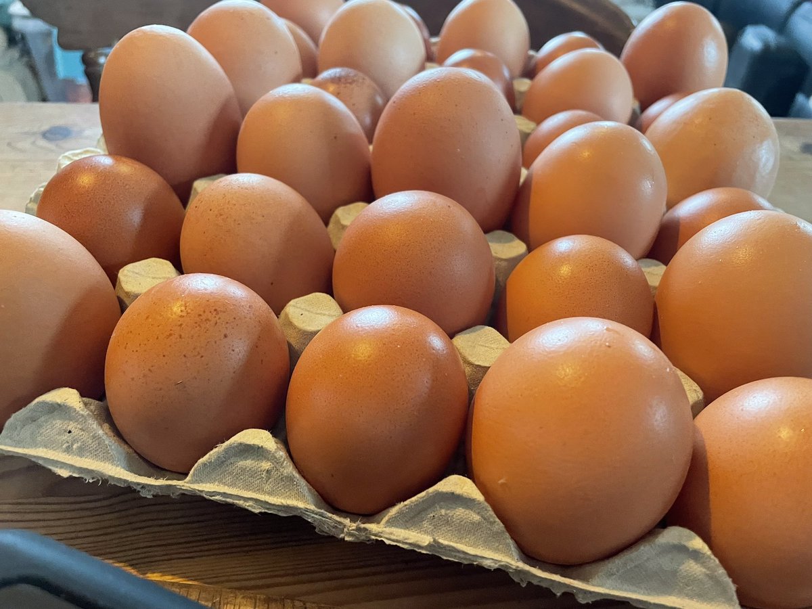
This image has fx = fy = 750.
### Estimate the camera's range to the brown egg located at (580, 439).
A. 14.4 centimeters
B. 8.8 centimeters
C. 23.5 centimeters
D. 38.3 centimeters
A

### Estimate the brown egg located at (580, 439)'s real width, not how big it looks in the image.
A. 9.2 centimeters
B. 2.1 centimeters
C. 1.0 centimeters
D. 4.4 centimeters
D

